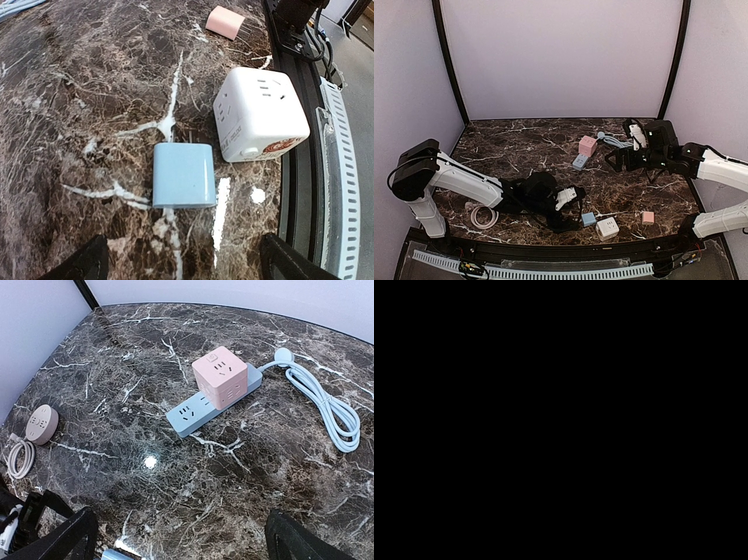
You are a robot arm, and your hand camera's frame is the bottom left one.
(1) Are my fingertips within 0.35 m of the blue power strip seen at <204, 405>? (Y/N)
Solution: Y
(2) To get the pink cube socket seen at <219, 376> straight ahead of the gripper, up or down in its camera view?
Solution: up
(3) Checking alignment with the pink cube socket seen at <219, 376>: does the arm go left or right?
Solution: right
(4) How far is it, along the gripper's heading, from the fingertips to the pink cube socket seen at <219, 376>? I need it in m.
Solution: 0.195 m
